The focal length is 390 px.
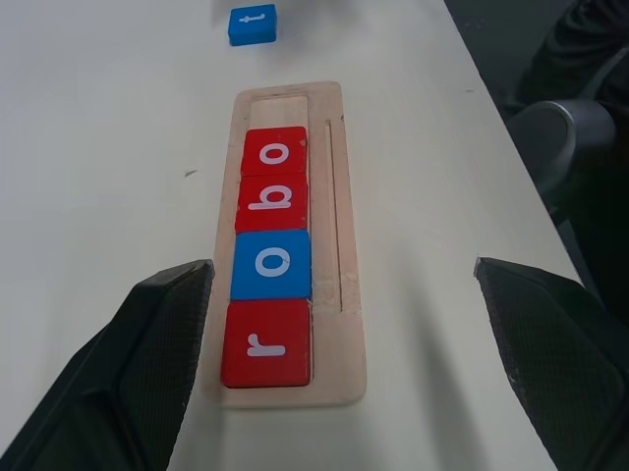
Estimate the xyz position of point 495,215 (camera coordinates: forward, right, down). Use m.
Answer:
(0.160, 0.075, -0.009)

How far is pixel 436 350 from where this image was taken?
131mm

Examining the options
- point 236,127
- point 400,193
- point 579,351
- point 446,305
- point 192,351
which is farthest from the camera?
point 236,127

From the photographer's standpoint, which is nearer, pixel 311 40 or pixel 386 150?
pixel 386 150

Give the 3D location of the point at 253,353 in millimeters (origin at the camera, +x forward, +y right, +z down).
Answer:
(125, -19, 38)

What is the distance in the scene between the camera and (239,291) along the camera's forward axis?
0.453ft

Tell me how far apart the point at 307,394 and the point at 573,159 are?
12.12 inches

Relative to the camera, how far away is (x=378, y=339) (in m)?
0.134

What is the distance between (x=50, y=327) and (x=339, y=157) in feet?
0.453

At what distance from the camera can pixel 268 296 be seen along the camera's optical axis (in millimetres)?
136

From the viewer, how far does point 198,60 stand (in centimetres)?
24.1

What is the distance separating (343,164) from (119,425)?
138 mm

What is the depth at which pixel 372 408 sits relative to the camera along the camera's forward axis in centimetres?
12.2

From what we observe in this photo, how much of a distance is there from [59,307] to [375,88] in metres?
0.181

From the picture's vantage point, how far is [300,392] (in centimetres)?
12.2

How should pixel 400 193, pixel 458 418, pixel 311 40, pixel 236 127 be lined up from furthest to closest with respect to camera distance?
pixel 311 40, pixel 236 127, pixel 400 193, pixel 458 418

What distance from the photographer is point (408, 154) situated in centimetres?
18.0

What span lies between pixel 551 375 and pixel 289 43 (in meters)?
0.230

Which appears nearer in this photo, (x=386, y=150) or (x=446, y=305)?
(x=446, y=305)

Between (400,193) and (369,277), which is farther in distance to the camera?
(400,193)

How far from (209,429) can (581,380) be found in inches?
4.10

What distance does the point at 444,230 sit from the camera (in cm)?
15.7

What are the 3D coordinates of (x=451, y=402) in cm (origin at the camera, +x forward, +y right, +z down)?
(12.2, 4.4, 5.3)
